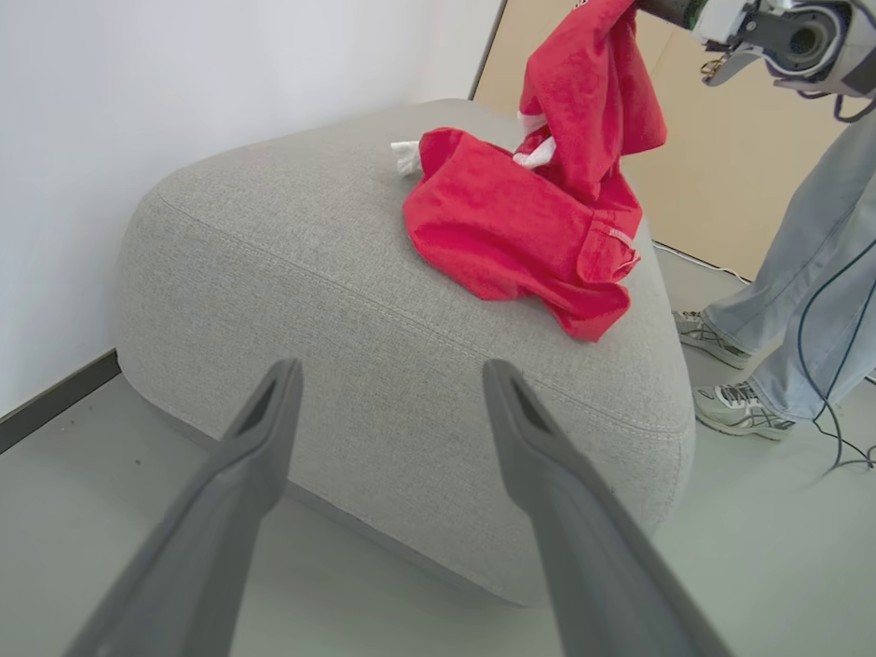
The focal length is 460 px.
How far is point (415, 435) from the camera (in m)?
0.35
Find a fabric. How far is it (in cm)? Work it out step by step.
Pixel: (272, 271)
Opposite edges: (182, 169), (686, 478)
Span in the image = √((686 − 182)² + (478 − 169)²) = 591 px
Real span ≈ 49.5 cm
Distance = focal length × real span ÷ span in the image = 460 × 49.5 ÷ 591 = 38.5 cm
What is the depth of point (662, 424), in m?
0.33
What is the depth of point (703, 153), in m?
1.50
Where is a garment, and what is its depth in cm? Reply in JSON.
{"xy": [847, 198], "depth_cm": 80.6}
